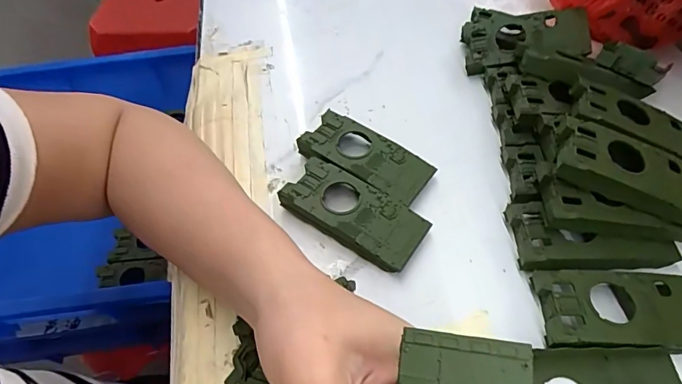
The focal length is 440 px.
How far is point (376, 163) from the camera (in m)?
0.338
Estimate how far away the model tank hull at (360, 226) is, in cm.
31.6
